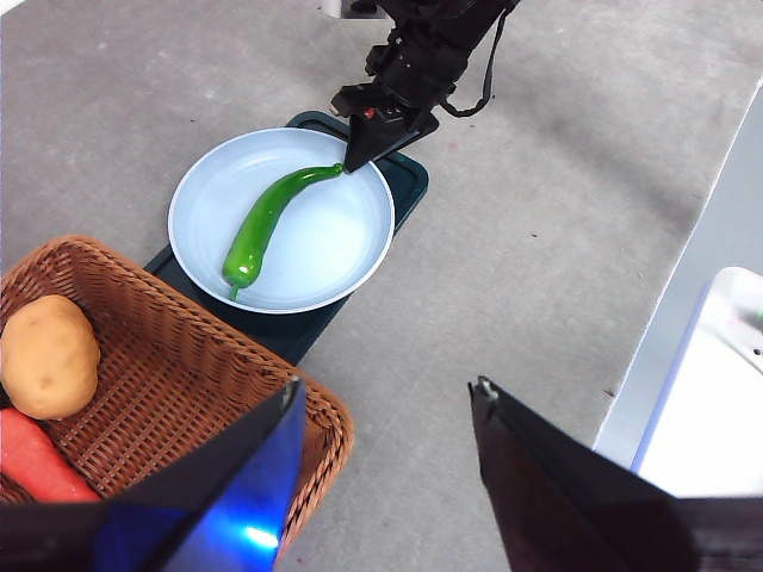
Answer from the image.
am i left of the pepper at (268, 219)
nope
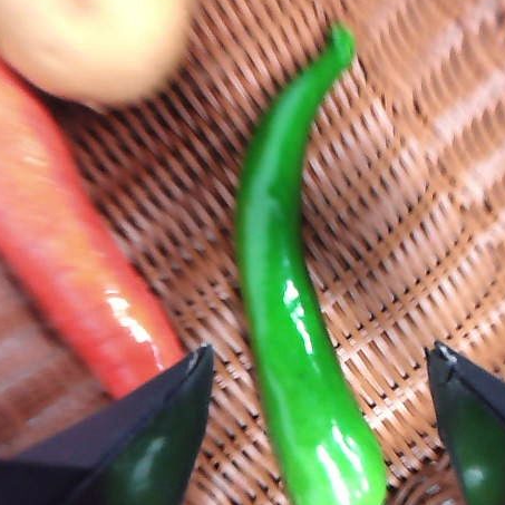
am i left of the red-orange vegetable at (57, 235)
nope
